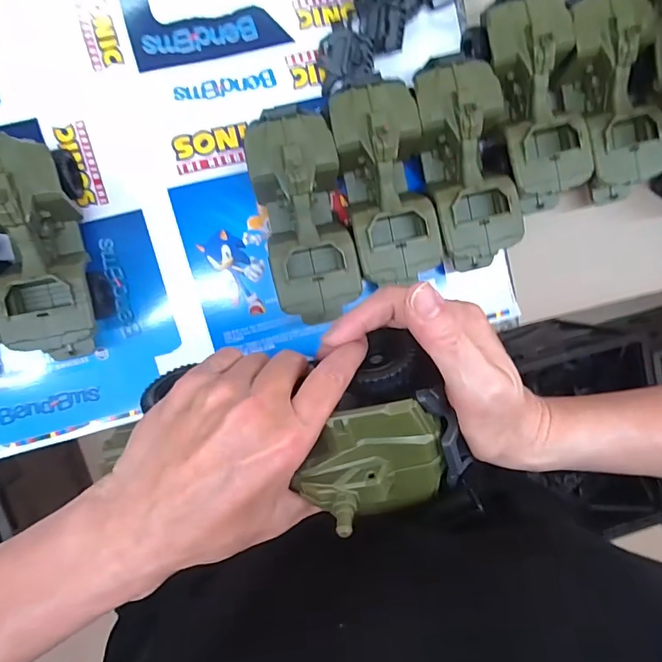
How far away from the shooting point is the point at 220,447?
195 millimetres

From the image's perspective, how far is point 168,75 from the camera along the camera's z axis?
0.445 meters

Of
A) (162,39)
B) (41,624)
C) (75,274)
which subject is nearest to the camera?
(41,624)

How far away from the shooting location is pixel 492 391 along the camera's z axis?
0.204 meters

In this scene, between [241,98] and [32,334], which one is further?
[241,98]

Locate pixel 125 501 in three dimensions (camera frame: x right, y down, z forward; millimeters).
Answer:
(-87, 72, 195)

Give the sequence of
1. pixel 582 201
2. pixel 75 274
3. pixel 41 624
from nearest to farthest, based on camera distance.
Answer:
pixel 41 624 < pixel 75 274 < pixel 582 201

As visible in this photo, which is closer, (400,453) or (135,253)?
(400,453)

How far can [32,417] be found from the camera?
0.473m

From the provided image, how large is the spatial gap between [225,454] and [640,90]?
1.842ft

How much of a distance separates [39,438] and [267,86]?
1.393 feet

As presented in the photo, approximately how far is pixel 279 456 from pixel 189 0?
1.489 feet

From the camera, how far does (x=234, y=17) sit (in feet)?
1.465

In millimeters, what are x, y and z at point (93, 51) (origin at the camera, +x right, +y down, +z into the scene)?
(-222, -262, 434)

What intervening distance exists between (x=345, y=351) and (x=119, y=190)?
0.340 m

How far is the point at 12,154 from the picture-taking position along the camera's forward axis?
38.2 cm

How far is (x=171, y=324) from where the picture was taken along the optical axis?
1.567 feet

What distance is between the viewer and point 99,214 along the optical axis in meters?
0.450

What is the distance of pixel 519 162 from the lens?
1.416ft

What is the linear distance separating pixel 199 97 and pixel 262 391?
1.193 feet

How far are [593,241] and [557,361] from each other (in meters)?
0.592

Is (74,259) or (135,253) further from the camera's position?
(135,253)

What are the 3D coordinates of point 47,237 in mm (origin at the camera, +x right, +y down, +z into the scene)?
(-255, -84, 415)
